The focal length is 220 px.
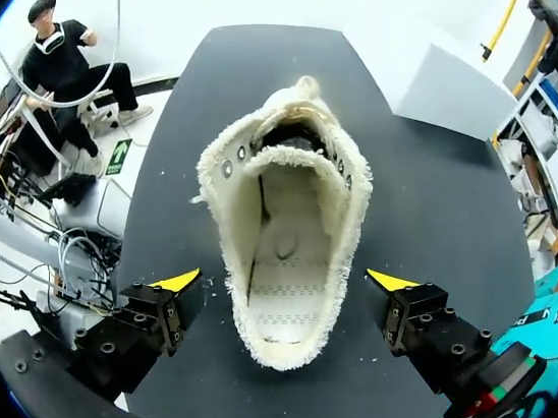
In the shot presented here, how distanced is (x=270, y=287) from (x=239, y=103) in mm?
237

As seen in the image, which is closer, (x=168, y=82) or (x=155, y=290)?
(x=155, y=290)

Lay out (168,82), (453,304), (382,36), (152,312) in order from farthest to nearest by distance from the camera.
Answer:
(168,82)
(382,36)
(453,304)
(152,312)

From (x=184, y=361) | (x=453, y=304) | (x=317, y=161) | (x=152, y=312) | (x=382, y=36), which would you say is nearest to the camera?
(x=152, y=312)

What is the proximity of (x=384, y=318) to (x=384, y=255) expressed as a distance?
4.89 inches

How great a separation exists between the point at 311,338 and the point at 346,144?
12.6cm

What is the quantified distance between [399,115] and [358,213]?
27.9cm

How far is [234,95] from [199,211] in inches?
7.19

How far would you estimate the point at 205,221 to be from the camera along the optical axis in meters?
0.197

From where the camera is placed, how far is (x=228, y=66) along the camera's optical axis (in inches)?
12.21

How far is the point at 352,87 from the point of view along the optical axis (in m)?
0.302

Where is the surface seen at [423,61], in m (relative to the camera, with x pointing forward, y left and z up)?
(0.184, -0.190, 0.193)

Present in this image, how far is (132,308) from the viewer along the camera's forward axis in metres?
0.067

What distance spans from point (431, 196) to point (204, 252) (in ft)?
0.890

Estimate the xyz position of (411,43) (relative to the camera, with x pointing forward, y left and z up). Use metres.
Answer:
(0.191, -0.189, 0.234)

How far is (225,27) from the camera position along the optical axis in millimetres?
407

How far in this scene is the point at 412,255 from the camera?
19.3 centimetres

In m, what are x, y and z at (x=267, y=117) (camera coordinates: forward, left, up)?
(0.142, 0.009, 0.065)

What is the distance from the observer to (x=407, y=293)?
2.84 inches

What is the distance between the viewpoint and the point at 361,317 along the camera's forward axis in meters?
0.167

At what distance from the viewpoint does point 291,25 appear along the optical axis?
0.420m

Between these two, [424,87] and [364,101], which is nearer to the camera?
[424,87]

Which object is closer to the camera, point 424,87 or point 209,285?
point 209,285
